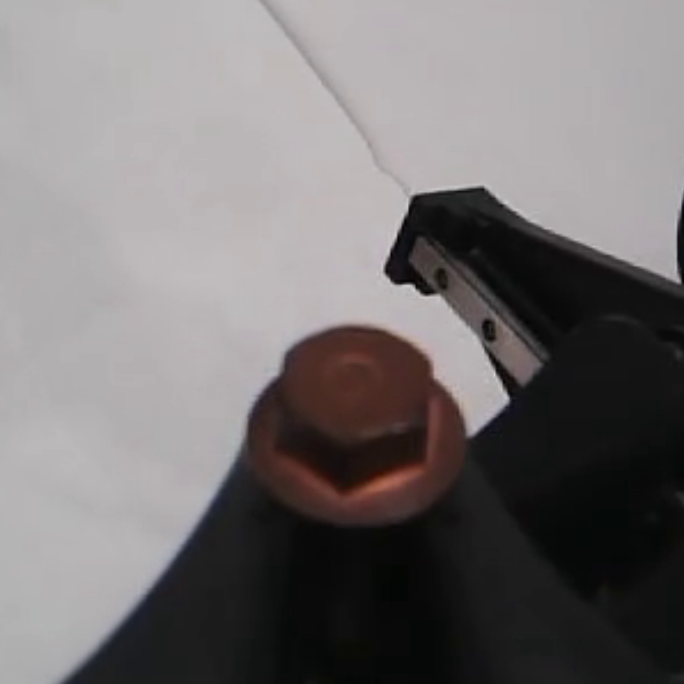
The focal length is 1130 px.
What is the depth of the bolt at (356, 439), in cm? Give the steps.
Real span ≈ 1.7 cm
Endpoints: (308, 515), (416, 347)
Apparent span = √((416 − 308)² + (515 − 347)²) = 200 px
Depth = focal length × real span / apparent span = 1130 × 1.7 / 200 = 9.6 cm
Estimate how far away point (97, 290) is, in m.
0.518
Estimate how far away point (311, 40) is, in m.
0.771
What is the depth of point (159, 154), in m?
0.594
